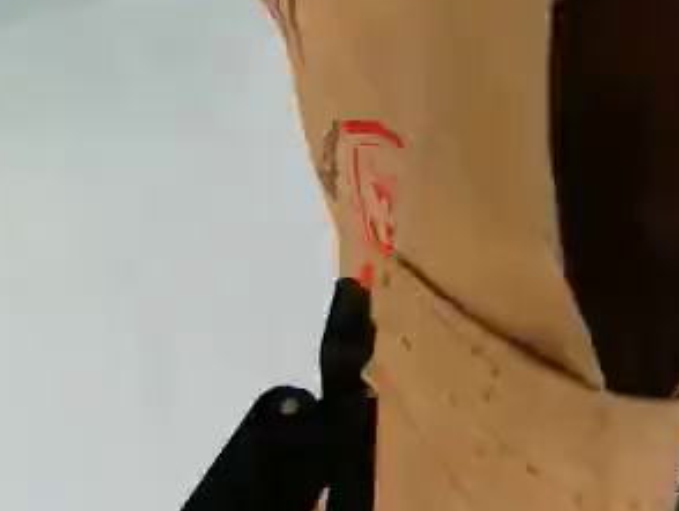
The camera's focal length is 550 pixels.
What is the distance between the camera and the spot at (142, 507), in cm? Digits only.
121.0

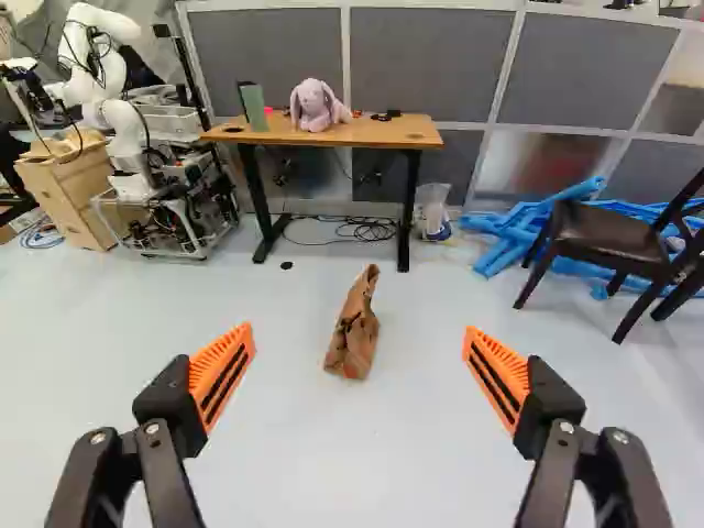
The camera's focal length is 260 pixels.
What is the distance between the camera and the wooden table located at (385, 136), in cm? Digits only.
115.3

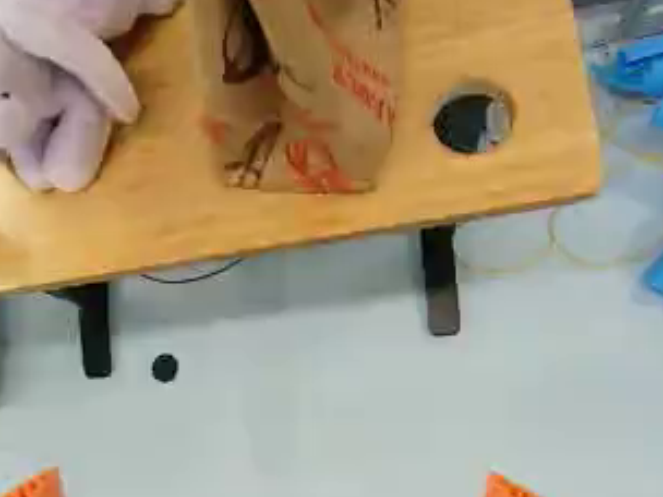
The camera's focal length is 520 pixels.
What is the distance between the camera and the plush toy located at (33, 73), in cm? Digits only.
52.3

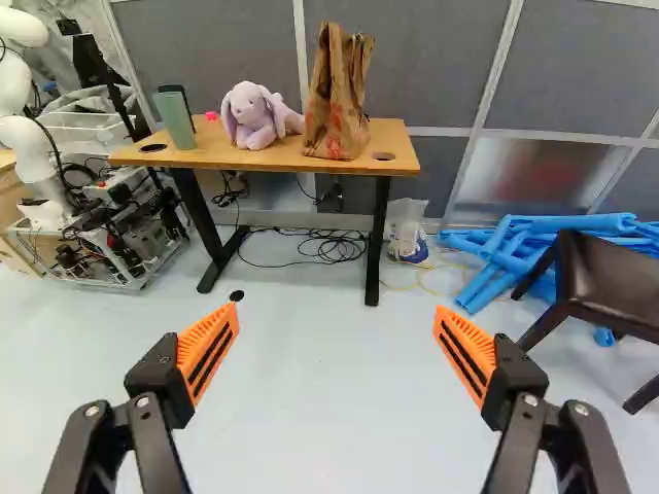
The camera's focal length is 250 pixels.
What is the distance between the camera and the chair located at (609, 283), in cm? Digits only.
77.2

